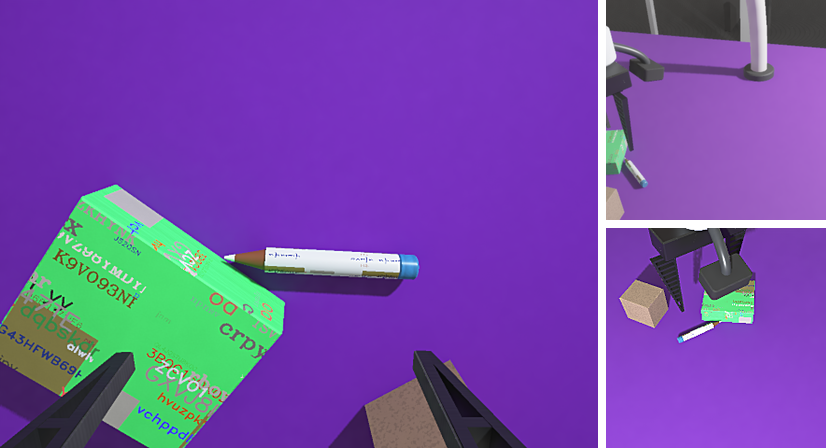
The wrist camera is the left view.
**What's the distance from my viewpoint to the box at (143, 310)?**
around 0.171 m

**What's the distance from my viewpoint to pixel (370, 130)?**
around 0.182 m

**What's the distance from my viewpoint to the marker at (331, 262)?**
around 0.187 m

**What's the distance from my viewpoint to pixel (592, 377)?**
around 0.218 m

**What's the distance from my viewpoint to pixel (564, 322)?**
around 0.209 m

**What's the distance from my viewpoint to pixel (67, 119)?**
around 0.181 m

